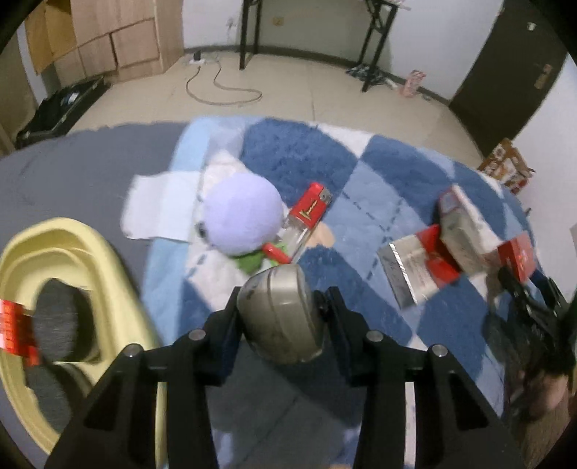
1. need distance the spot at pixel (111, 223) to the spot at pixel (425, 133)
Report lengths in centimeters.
162.7 cm.
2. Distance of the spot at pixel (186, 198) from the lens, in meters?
0.182 m.
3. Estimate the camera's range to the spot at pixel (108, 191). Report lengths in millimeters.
181 mm.
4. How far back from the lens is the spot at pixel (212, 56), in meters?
1.221 m.
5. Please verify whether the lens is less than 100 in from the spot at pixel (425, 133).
Yes.
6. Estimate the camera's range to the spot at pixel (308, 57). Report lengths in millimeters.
1355 mm.
